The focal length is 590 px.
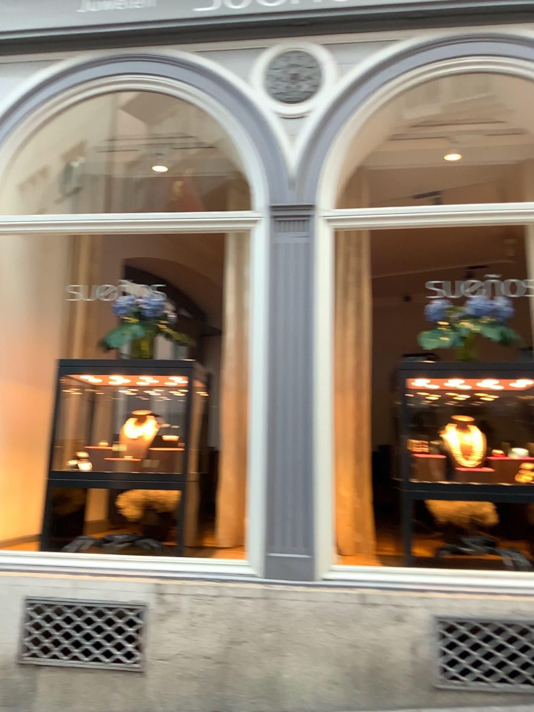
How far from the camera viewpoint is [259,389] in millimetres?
3277

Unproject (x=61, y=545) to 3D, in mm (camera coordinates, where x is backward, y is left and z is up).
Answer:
(-3834, 1333, -1281)

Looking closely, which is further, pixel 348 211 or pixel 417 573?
pixel 348 211

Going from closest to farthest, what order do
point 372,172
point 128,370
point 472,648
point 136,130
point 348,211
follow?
point 472,648 → point 348,211 → point 128,370 → point 136,130 → point 372,172

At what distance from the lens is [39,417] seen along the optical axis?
4.43m

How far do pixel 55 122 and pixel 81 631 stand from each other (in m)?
3.09

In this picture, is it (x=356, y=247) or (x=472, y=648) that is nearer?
(x=472, y=648)

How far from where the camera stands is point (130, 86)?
3.74 meters

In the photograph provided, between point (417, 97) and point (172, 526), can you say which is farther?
point (172, 526)

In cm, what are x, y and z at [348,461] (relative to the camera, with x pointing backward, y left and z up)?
(-323, -45, -62)

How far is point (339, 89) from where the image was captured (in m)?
3.60

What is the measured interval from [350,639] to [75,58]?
388 centimetres

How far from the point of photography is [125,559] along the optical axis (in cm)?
322

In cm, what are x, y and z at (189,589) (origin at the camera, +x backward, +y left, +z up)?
(-311, 41, -127)

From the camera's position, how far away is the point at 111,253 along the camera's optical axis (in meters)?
4.64

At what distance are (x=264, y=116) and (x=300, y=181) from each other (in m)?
0.48

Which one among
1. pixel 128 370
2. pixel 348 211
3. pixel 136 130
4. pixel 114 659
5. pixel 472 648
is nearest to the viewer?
pixel 472 648

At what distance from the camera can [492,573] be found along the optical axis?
3012 mm

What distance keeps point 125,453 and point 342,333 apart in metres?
1.65

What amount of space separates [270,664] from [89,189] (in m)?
3.44

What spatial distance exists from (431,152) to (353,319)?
1736 mm

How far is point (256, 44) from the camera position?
3.73 metres

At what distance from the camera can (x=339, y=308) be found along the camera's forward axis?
3.38m
